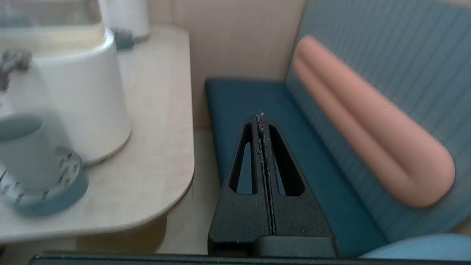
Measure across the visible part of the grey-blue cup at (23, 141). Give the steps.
Real size ≈ 12.8 cm
Edges: (15, 114), (38, 191)
Size in pixels = √((38 - 15)² + (191 - 114)²) = 80 px
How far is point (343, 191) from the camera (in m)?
0.89
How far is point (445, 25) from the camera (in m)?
0.61
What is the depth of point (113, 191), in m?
0.46
